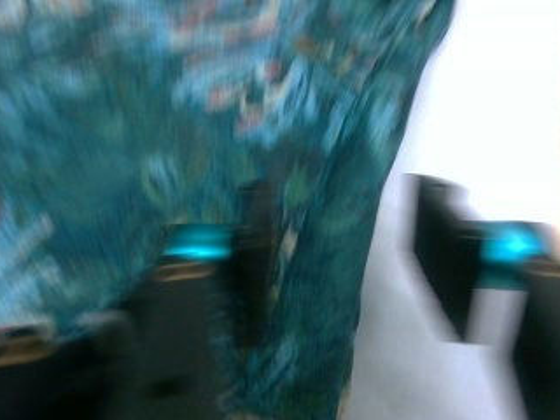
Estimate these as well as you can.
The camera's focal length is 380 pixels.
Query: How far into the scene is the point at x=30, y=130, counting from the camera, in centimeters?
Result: The camera is separated from the point at x=30, y=130 by 15.2 cm.
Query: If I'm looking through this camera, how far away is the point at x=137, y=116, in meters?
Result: The estimated depth of the point at x=137, y=116 from the camera is 0.150 m.
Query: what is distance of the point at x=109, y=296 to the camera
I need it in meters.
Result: In camera coordinates, the point at x=109, y=296 has a depth of 0.106 m.
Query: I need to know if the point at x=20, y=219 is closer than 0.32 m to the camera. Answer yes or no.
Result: Yes
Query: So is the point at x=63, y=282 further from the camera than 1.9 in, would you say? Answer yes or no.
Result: Yes
